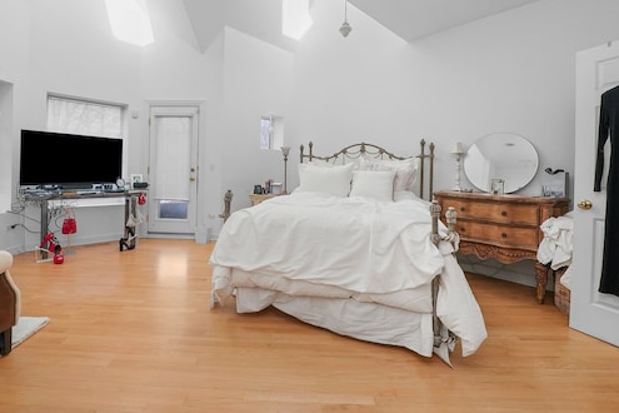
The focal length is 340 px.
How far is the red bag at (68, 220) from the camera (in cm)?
437.5
